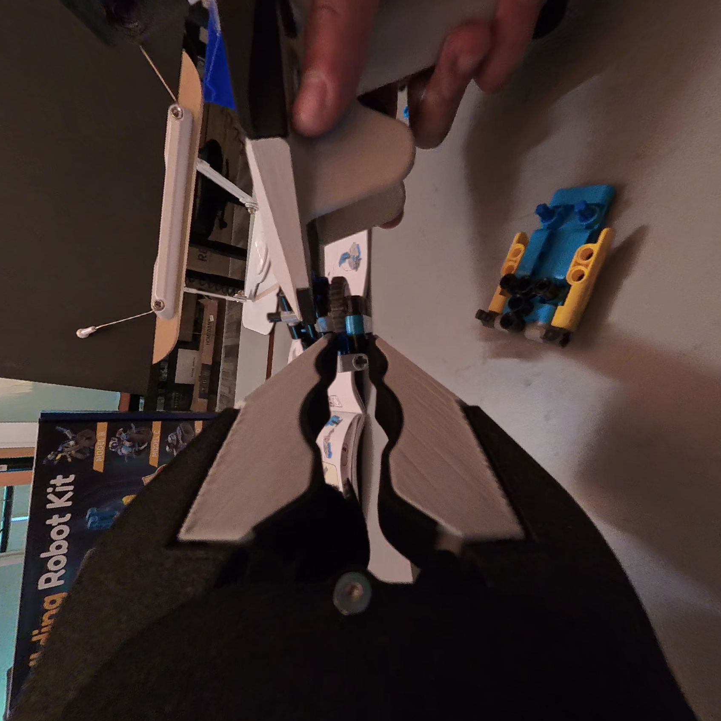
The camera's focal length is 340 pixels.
Is the small brick assembly at x=353, y=323 out past 310 millimetres from the camera? True or false?
false

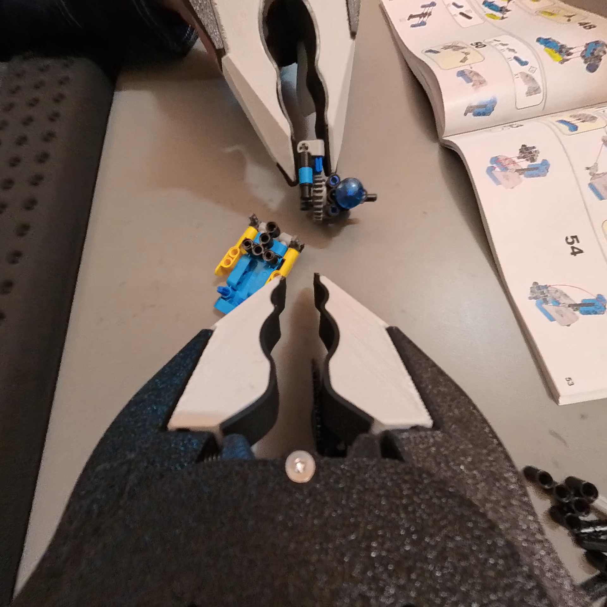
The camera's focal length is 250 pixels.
Is the spot at pixel x=520, y=240 out past 300 millimetres from the camera? True or false?
false

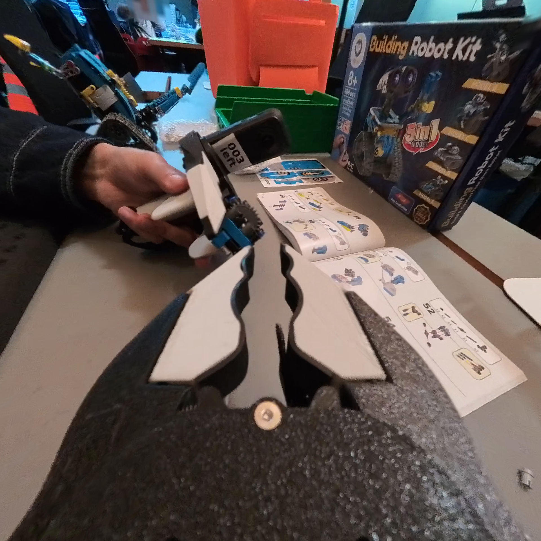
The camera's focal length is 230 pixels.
Is the open instruction booklet at x=380, y=286 out past 600 millimetres from the camera? True or false?
false

